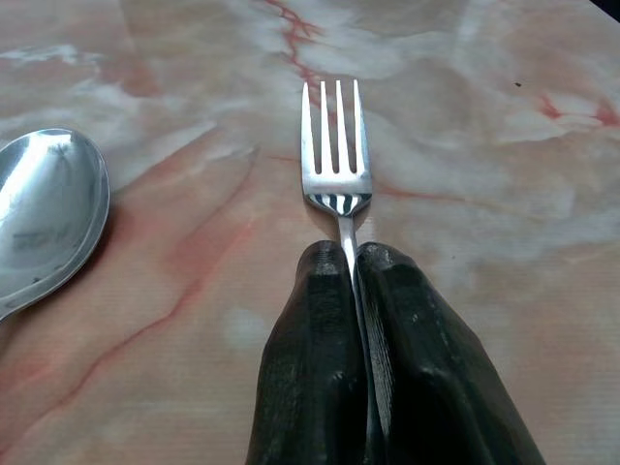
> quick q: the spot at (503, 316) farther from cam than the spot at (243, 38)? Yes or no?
No
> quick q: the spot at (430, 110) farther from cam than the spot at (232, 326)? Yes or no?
Yes
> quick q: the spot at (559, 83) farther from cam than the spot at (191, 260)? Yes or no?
Yes
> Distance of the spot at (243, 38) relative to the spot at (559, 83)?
16.1 centimetres
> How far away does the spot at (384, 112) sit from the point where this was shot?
16.5 centimetres
